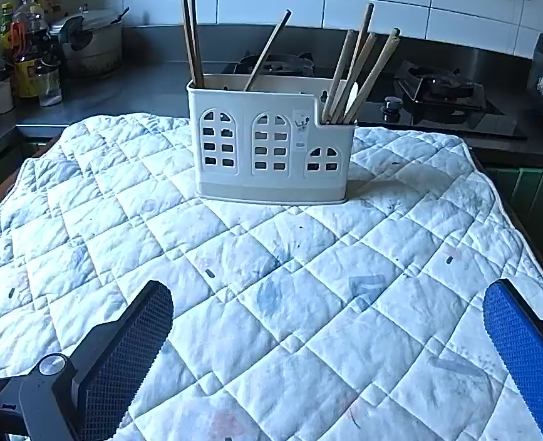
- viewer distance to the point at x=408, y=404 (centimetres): 26.3
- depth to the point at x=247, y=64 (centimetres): 86.7
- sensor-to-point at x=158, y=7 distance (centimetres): 105.6
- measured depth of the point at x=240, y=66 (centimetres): 85.1
